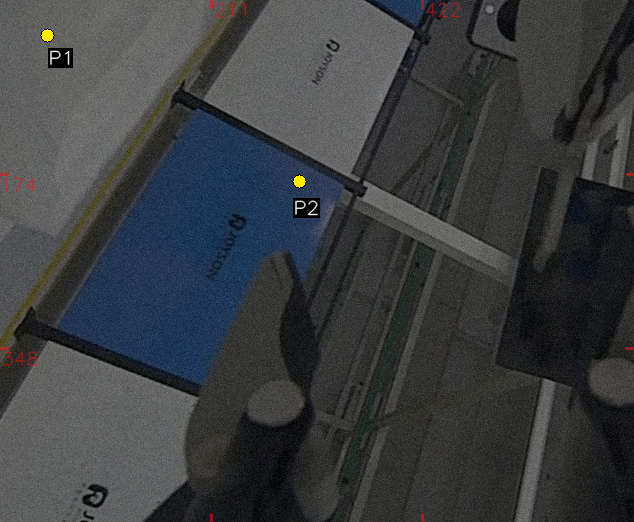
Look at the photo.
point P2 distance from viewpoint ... 3.37 meters.
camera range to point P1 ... 0.29 meters.
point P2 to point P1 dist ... 3.10 meters.
